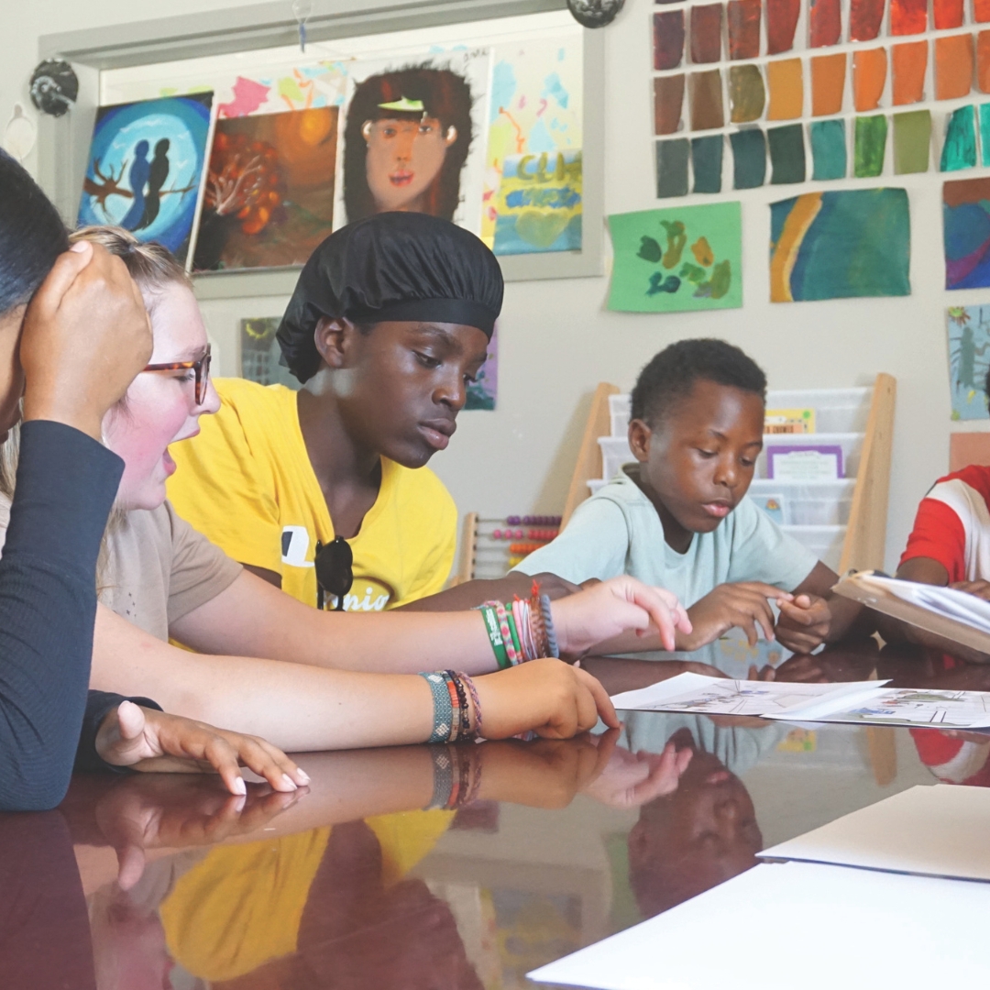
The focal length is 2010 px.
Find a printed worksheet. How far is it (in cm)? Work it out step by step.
Position in the image: (741, 695)
Edge pixels: (614, 698), (882, 684)
Span in pixels = √((882 − 614)² + (698 − 684)²) = 268 px
True span ≈ 23.5 cm
Depth = focal length × true span / span in pixels = 2010 × 23.5 / 268 = 176.2 cm
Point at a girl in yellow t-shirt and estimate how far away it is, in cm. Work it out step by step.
Position in the image: (350, 422)
Edge pixels: (280, 587), (438, 221)
Span in pixels = √((438 − 280)² + (587 − 221)²) = 399 px
True span ≈ 48.9 cm
Depth = focal length × true span / span in pixels = 2010 × 48.9 / 399 = 246.3 cm
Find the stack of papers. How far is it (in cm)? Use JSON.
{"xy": [924, 902], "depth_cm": 99.8}
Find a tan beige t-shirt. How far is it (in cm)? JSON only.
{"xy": [126, 580], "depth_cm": 168.5}
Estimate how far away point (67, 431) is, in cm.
130.8
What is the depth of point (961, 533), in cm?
281.8
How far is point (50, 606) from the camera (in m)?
1.261
